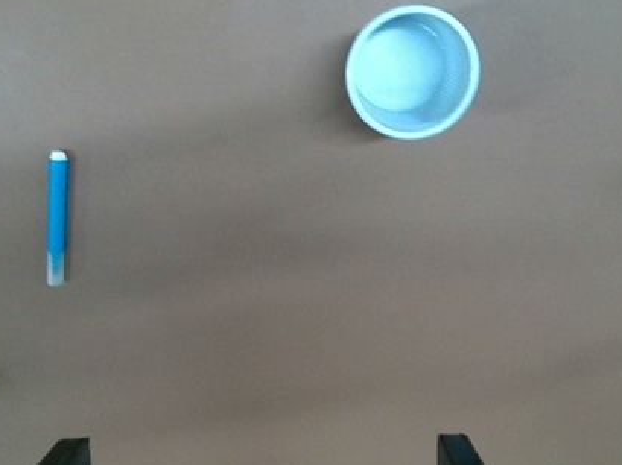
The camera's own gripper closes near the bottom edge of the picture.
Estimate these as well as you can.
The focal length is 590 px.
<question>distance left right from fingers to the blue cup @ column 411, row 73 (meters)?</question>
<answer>Right: 0.102 m.</answer>
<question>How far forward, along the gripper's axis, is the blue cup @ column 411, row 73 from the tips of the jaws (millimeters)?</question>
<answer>342 mm.</answer>
